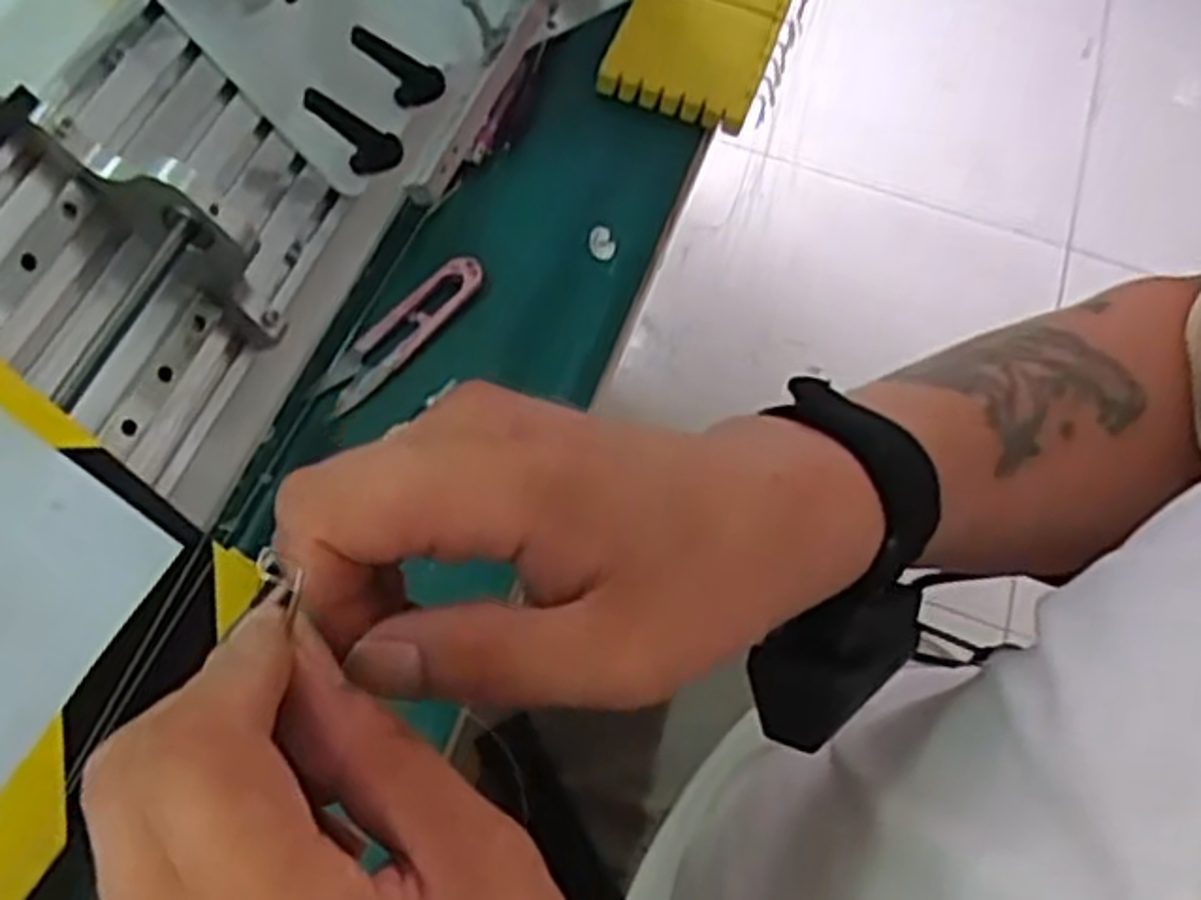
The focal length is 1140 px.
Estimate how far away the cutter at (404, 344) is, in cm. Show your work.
Opposite edges: (315, 400), (473, 257)
True span across the view ≈ 9.5 cm
Span in pixels = sqrt((473 - 315)^2 + (400 - 257)^2) = 213 px
Distance from the camera = focal length * true span / span in pixels = 1140 * 9.5 / 213 = 50.8 cm
